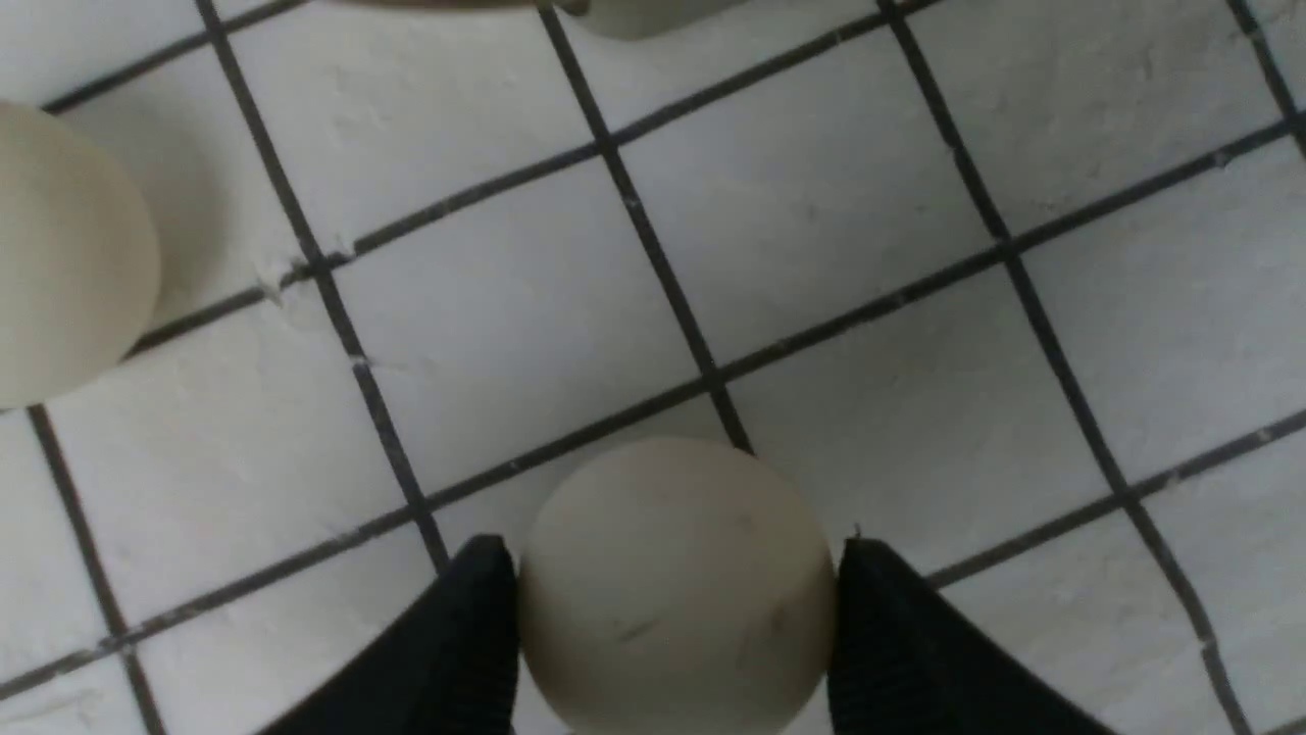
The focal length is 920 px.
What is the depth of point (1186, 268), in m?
0.14
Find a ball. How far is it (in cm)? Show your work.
Pixel: (677, 585)
Edges: (519, 586), (835, 586)
Size in the image = 835 − 519 = 316 px
True size ≈ 3.8 cm
Depth = focal length × true size / size in the image = 920 × 3.8 / 316 = 11.1 cm
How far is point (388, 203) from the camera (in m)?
0.14
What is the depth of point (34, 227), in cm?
11.6
